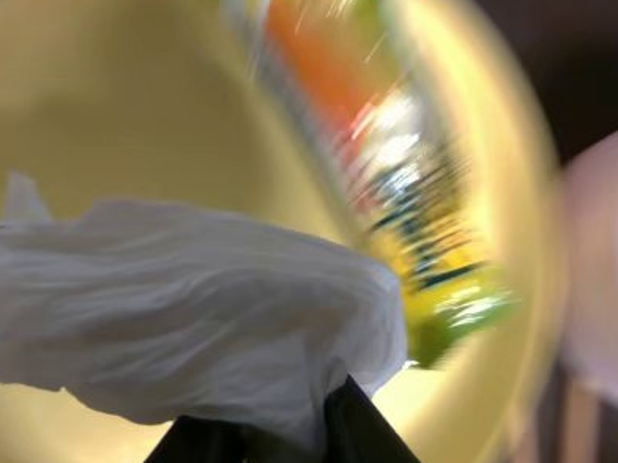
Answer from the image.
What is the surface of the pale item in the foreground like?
It is wrinkled, with soft folds and creases.
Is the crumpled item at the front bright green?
No, the crumpled item at the front is white or pale grey.
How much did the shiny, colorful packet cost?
Can't tell from the photo.
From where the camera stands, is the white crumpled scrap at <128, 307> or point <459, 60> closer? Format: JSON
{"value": "white crumpled scrap at <128, 307>"}
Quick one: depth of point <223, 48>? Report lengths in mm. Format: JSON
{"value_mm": 146}
